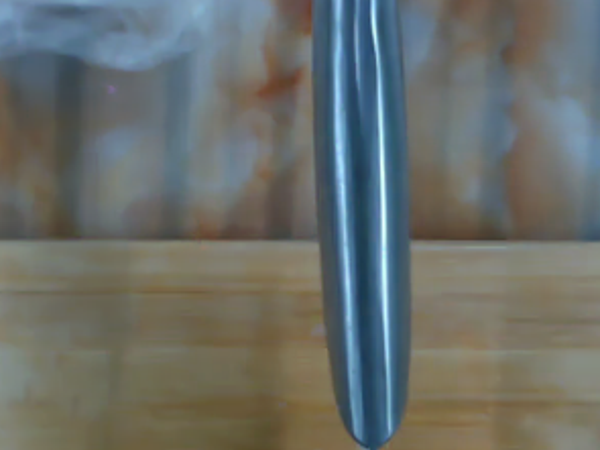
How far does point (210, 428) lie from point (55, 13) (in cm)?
15.9

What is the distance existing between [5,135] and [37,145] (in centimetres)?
1.3

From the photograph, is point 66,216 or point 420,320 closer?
point 420,320

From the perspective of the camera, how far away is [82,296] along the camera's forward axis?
0.340 m

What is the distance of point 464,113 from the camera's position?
34.5 centimetres

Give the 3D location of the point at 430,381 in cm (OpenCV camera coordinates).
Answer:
(4.7, 5.7, 32.8)

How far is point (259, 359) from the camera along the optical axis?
0.334m

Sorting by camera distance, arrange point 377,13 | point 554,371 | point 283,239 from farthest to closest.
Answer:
point 283,239
point 554,371
point 377,13

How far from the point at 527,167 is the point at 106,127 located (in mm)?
159

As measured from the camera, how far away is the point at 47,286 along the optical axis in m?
0.341

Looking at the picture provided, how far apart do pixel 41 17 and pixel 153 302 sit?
4.25 inches

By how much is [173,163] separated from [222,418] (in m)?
0.097

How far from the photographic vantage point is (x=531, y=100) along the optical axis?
0.343 m

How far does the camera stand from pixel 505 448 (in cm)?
32.5

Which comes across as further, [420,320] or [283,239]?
[283,239]

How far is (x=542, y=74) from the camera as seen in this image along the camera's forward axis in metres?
0.343

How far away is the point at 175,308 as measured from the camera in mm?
337

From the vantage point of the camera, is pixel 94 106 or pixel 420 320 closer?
pixel 420 320

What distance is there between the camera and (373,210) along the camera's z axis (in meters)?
0.161

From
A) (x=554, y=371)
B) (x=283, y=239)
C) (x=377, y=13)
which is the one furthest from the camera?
(x=283, y=239)

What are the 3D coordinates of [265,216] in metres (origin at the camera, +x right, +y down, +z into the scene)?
(-0.013, -0.003, 0.351)

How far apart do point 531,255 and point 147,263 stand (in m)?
0.139

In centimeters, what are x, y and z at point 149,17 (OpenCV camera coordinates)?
(-5.5, -7.7, 35.2)
